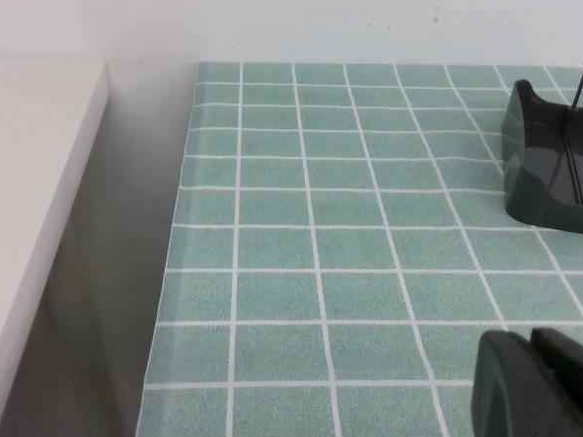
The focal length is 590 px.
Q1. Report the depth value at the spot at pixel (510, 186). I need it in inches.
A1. It's about 16.9 inches away.

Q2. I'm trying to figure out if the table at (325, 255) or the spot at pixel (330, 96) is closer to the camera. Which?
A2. The table at (325, 255) is nearer the lens.

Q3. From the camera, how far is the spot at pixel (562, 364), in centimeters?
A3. Approximately 9.6 centimeters.

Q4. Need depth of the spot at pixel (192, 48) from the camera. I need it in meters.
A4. The depth is 0.573 meters.

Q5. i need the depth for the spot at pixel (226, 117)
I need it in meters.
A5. Its depth is about 0.498 meters.

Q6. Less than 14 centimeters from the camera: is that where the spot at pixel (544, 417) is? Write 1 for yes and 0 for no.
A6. 1

